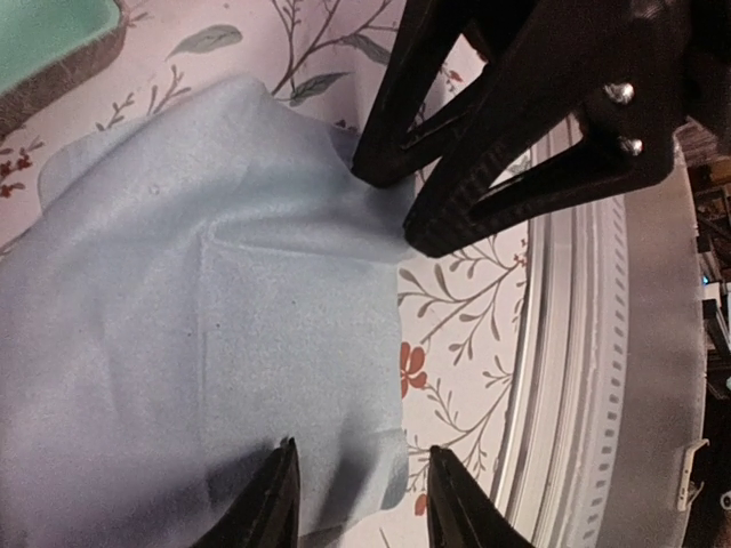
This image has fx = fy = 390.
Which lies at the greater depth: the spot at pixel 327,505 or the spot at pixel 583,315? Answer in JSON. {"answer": "spot at pixel 583,315"}
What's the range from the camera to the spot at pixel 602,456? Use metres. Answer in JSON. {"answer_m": 0.187}
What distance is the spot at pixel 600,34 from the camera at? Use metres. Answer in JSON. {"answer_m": 0.052}
